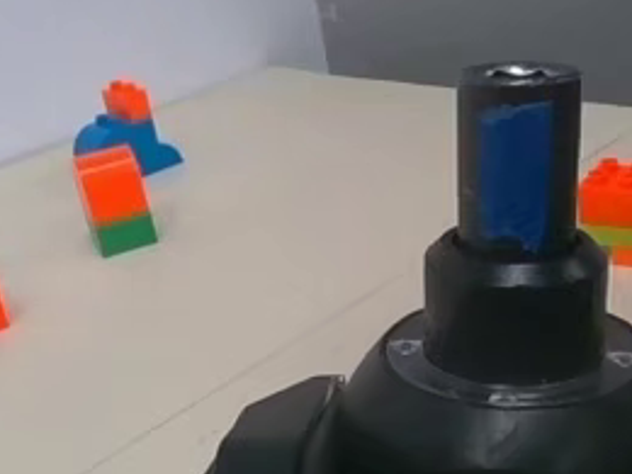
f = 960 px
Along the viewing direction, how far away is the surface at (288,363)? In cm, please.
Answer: 38.6
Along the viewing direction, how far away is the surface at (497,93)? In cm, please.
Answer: 7.7
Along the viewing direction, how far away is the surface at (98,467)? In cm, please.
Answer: 34.1
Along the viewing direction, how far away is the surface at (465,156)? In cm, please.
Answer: 8.1
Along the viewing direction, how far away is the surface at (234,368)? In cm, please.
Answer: 39.1
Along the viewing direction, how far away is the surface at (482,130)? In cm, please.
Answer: 7.8
